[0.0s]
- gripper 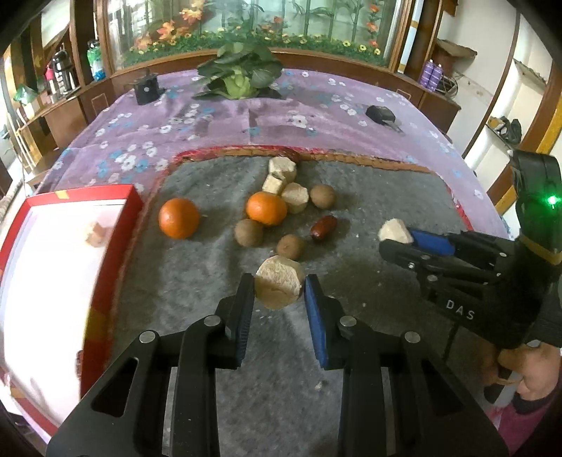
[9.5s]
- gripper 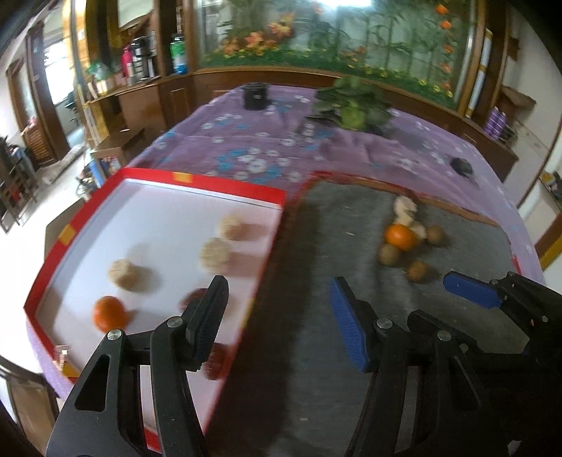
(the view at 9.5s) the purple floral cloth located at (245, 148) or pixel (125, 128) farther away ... pixel (125, 128)
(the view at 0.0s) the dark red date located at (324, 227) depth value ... 18.1 centimetres
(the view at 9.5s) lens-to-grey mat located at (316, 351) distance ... 14.5 centimetres
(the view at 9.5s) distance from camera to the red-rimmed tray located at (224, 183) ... 24.0 centimetres
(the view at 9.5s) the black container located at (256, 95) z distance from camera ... 42.9 centimetres
